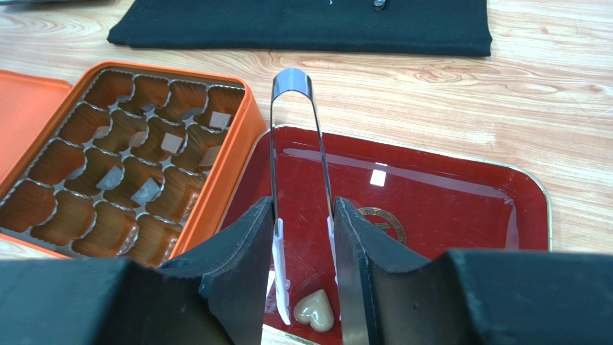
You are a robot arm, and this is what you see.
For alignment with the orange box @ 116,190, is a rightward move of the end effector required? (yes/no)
No.
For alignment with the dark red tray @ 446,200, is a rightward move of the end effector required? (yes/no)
Yes.
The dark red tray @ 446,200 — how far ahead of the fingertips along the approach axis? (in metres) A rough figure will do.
0.06m.
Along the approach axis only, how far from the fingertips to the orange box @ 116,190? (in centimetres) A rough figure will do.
7cm.
